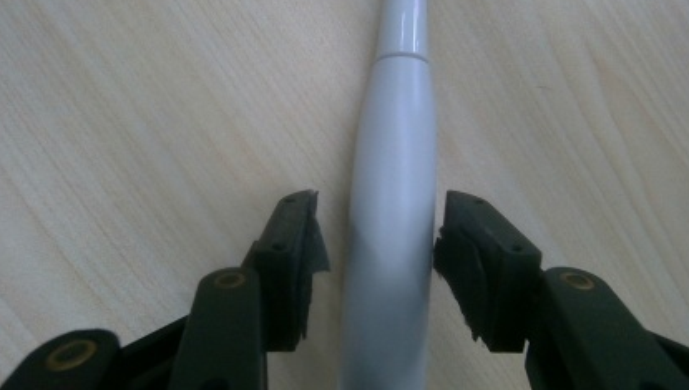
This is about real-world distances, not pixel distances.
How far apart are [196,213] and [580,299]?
3.99 inches

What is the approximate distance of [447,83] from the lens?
0.407 ft

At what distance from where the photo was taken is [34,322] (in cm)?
10.6

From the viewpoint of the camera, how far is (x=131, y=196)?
110 millimetres

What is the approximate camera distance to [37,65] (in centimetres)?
10.7

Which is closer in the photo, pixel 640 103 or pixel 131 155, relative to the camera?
pixel 131 155

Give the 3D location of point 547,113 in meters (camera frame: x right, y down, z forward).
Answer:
(0.073, -0.029, 0.129)

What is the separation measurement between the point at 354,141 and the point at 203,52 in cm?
5.6

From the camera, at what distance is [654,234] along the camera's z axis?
0.134 meters

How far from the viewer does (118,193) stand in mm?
110

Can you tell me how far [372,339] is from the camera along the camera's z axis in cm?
8.6

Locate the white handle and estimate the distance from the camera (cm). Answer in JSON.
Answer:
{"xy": [392, 211], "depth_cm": 8.7}

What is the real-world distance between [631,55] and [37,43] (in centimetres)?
20.1

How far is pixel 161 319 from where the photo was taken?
111 millimetres

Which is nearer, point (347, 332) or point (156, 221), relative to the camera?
point (347, 332)

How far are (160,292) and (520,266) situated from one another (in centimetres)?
10.1

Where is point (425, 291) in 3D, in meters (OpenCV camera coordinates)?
(0.020, 0.024, 0.089)

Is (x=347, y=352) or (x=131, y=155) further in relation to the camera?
(x=131, y=155)
